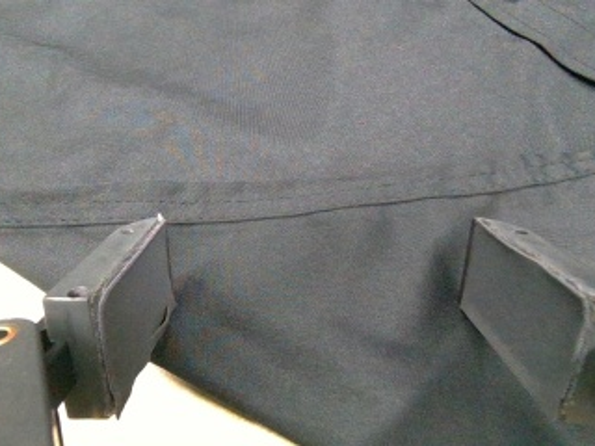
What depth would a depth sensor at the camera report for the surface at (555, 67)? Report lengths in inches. 6.0 in
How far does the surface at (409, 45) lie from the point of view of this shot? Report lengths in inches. 6.2 in
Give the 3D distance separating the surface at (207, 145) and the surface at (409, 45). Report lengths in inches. 3.5 in
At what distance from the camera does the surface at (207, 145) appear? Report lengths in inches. 5.3 in
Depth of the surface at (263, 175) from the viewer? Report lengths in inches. 5.1 in
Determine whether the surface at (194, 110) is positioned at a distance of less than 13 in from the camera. yes
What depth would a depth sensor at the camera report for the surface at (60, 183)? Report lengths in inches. 5.1 in
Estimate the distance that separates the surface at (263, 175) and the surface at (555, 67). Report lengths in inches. 4.6 in
